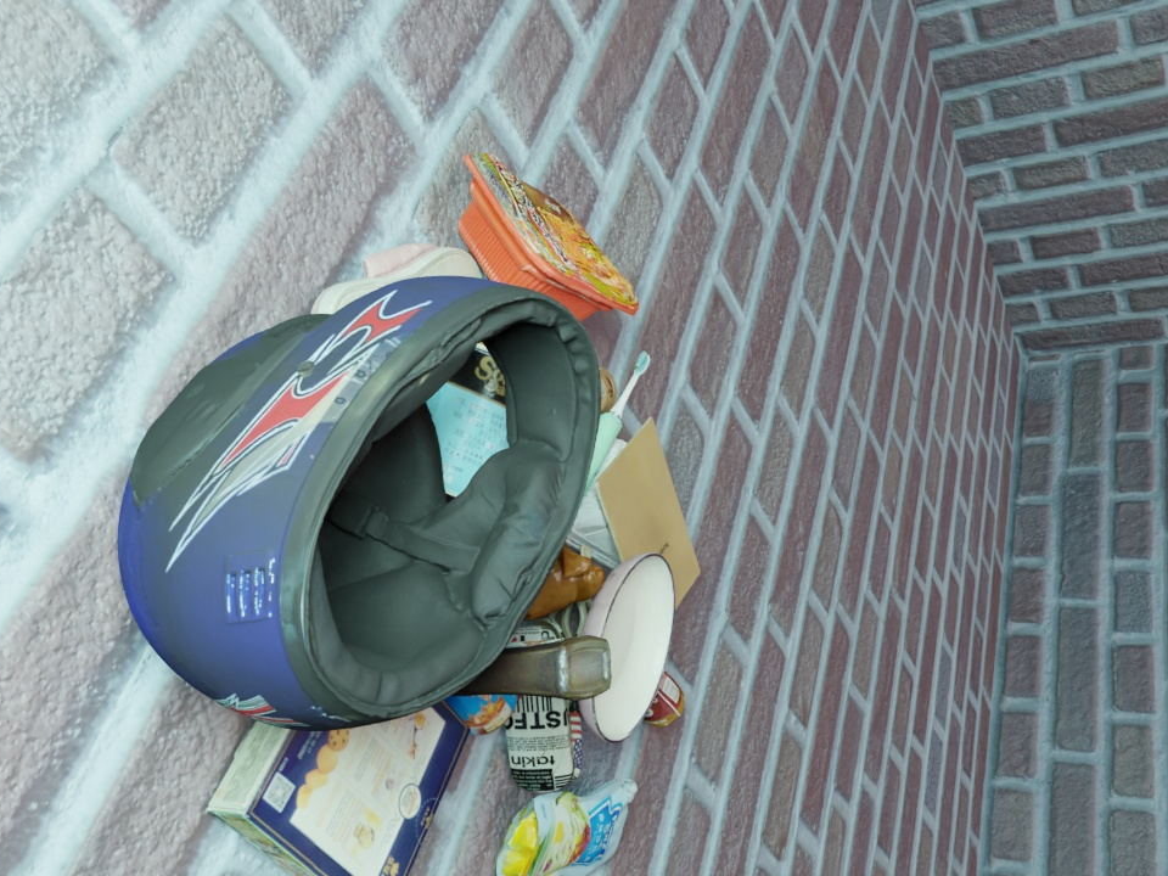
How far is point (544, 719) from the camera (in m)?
1.063
